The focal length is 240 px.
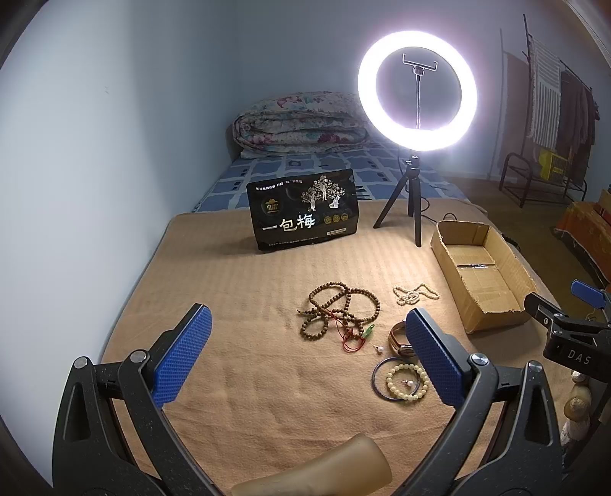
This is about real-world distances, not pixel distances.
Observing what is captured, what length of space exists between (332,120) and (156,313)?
1.11 m

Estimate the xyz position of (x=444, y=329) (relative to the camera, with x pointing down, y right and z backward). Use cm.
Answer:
(14.6, 22.6, -31.6)

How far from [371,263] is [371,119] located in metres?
0.29

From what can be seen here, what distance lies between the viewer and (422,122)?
396 millimetres

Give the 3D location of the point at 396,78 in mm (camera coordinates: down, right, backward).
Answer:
(-313, 175, -352)

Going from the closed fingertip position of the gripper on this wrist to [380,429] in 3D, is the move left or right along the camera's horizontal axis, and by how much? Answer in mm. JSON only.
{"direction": "right", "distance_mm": 93}

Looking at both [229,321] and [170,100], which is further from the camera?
[170,100]

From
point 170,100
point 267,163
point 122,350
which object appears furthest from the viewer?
point 267,163

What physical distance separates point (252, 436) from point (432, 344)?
27.1 cm

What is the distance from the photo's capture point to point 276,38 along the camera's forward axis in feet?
3.60

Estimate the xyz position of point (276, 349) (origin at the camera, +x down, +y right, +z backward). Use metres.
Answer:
(0.162, -0.044, -0.322)

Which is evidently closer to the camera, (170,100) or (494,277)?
(494,277)

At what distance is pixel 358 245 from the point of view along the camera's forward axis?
1.688 feet

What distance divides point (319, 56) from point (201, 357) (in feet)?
5.41

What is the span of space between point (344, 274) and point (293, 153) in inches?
35.13

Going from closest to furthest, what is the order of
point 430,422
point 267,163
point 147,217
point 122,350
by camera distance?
point 430,422 → point 122,350 → point 147,217 → point 267,163

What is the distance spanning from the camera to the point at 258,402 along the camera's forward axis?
253mm

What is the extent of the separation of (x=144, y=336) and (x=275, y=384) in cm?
25.6

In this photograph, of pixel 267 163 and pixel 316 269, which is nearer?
pixel 316 269

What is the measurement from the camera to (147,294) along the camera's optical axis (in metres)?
0.41

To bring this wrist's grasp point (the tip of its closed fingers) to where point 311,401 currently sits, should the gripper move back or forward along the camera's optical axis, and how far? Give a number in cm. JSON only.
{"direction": "forward", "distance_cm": 12.3}

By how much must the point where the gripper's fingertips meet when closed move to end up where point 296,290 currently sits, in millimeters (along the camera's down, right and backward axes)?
(56, -16, -286)

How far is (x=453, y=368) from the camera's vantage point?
0.06m

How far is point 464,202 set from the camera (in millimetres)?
668

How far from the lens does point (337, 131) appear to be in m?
1.12

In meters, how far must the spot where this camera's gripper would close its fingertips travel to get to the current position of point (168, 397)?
0.09

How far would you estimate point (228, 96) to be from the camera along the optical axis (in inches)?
41.77
